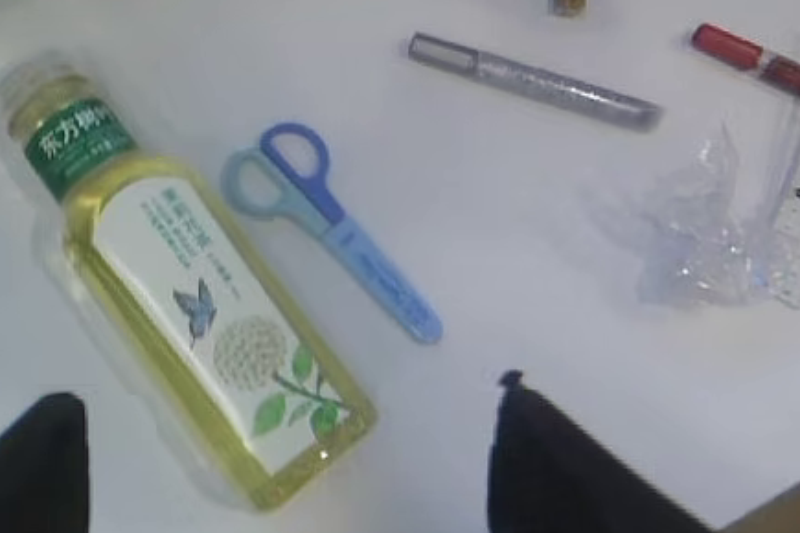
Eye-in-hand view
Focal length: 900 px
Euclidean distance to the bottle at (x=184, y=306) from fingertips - 22 cm
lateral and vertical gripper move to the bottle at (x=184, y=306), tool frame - left 4 cm, down 8 cm
